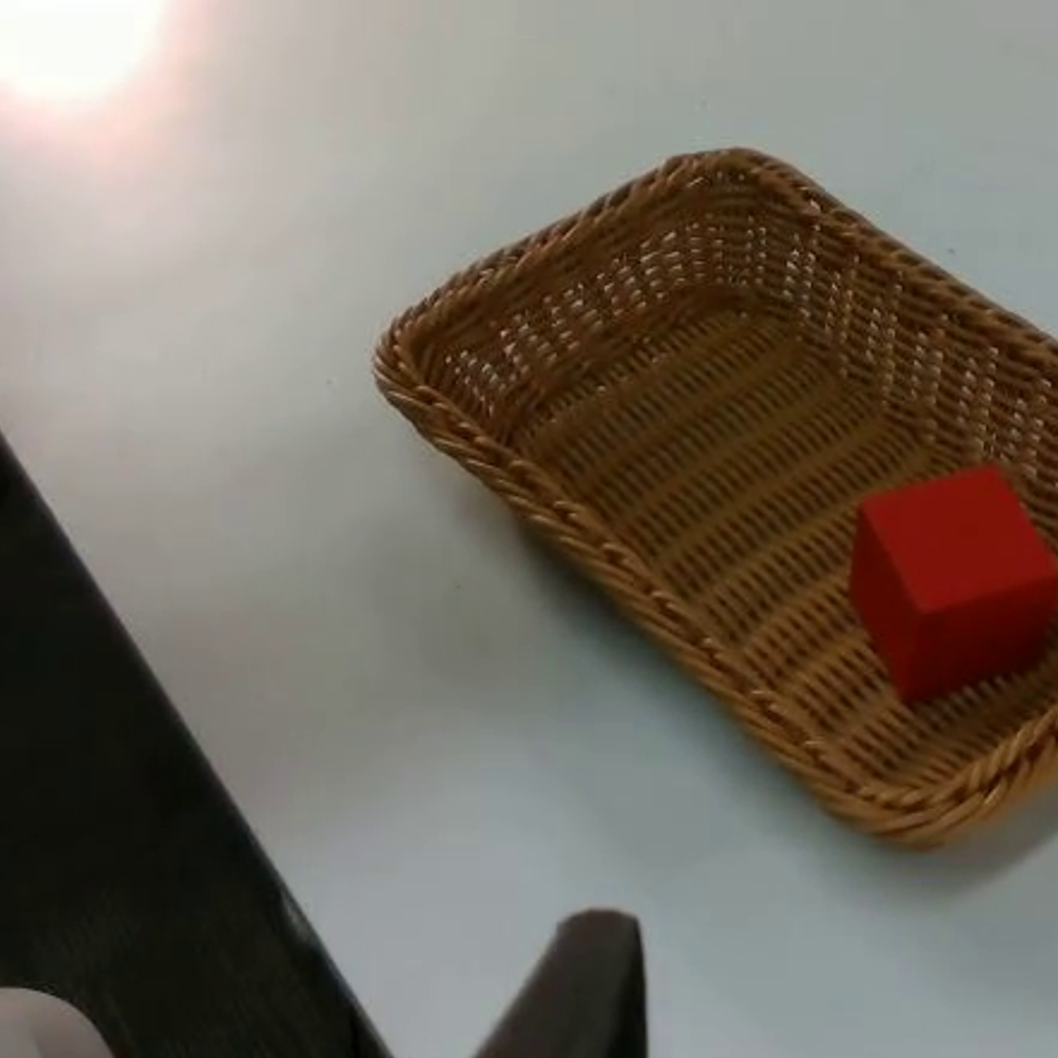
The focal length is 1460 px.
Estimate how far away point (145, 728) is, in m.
1.446
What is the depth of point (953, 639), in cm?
45.6
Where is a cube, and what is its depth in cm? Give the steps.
Pixel: (953, 576)
Edges: (921, 481), (987, 679)
Size in the image = √((987 - 921)² + (679 - 481)²) = 209 px
True size ≈ 6.8 cm
Depth = focal length × true size / size in the image = 1460 × 6.8 / 209 = 47.5 cm
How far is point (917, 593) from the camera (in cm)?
44.3
